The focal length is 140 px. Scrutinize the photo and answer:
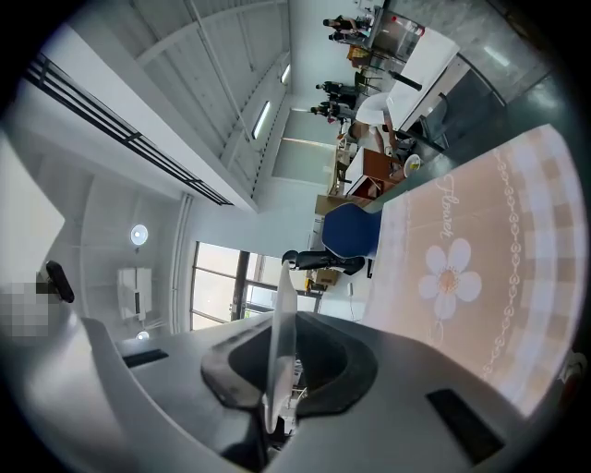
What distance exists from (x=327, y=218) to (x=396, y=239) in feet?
2.501

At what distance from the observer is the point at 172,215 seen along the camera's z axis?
352.0 cm

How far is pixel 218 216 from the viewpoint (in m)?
3.964

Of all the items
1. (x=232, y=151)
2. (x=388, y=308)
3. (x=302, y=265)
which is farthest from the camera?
(x=232, y=151)

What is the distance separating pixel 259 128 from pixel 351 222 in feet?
9.536

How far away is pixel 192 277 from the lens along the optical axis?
409.3 centimetres

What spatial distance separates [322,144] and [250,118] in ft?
9.064

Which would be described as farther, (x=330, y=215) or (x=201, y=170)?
(x=201, y=170)

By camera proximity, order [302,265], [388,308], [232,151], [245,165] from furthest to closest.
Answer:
[245,165]
[232,151]
[302,265]
[388,308]

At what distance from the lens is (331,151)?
13.792 ft

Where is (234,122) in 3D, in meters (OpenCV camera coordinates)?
(-1.168, -2.276, 2.052)

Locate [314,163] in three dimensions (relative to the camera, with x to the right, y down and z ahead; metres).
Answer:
(0.610, -2.523, 4.152)

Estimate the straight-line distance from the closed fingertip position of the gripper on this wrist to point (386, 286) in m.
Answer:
0.492

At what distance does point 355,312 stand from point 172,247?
197.43 inches

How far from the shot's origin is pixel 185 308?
3748 millimetres

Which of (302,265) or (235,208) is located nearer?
(302,265)

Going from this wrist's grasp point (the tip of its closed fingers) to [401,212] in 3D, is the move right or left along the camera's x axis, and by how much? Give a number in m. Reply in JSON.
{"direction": "right", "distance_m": 0.387}

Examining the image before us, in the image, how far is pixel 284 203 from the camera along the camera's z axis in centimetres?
398.9

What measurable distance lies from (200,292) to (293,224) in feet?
12.609

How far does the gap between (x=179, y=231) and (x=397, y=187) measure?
206.47 inches

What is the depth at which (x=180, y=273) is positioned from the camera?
3.732 meters

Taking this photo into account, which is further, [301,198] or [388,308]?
[301,198]

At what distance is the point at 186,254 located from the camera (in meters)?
3.823

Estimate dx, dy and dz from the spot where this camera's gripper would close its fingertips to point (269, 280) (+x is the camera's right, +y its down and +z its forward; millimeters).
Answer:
(-798, 1121, 4037)

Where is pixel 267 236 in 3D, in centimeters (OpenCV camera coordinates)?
(-80.6, -16.8, 393.3)

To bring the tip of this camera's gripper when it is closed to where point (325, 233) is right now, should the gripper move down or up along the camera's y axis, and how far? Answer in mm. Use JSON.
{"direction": "up", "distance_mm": 127}

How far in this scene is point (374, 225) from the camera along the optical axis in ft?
3.453
